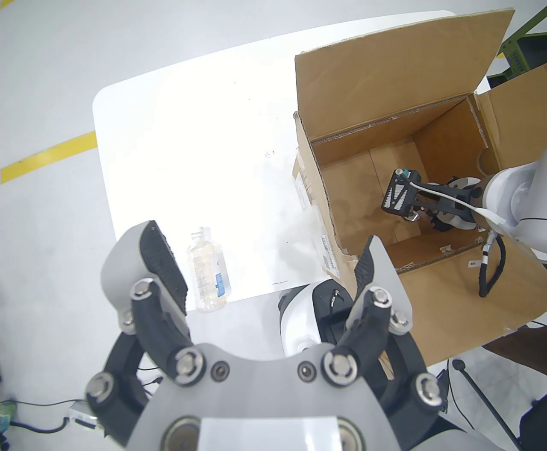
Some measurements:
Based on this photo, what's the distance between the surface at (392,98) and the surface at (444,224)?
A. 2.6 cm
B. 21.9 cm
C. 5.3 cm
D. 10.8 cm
B.
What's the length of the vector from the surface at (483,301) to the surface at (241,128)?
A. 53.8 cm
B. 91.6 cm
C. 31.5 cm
A.
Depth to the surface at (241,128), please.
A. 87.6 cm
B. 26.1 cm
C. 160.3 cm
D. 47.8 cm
D.
